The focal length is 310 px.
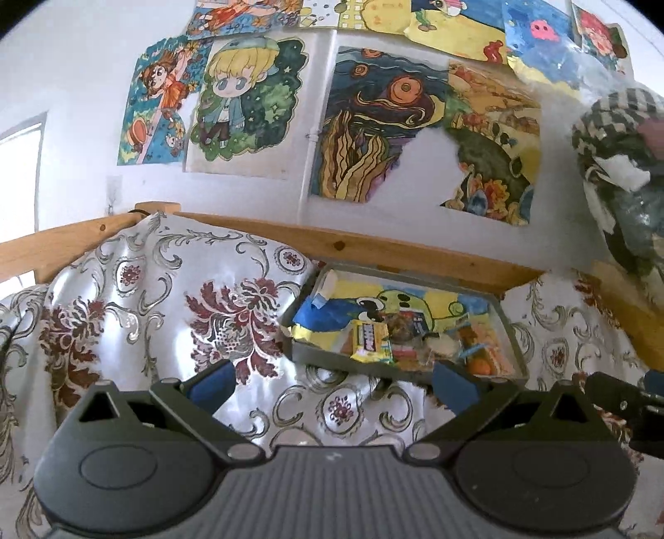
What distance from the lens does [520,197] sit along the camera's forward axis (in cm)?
61.8

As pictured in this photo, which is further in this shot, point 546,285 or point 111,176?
point 111,176

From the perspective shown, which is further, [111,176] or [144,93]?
[111,176]

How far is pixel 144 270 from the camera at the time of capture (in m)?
0.385

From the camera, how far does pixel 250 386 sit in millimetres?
376

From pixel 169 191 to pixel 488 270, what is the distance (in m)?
0.773

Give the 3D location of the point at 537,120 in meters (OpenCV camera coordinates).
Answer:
(0.502, -0.412, 0.554)

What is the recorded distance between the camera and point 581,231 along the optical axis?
2.032ft

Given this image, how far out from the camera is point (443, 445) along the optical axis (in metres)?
0.060

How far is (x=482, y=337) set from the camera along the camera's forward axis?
1.469 feet

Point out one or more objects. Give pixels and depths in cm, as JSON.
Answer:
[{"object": "yellow packet", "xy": [369, 341], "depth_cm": 40.8}, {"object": "shallow grey tray", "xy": [328, 361], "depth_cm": 41.0}, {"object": "wooden rail", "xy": [398, 253], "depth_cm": 61.1}, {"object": "orange fruit", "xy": [480, 366], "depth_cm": 39.6}]

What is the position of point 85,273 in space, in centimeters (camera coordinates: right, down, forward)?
(-34.5, -1.9, 32.2)

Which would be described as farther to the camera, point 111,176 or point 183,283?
point 111,176

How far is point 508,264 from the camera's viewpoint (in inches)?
23.60

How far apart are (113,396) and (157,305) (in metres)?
0.322

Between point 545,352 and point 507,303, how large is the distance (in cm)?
14.2

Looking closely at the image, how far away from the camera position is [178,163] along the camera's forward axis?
640 millimetres

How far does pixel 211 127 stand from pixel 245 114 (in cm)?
8.9
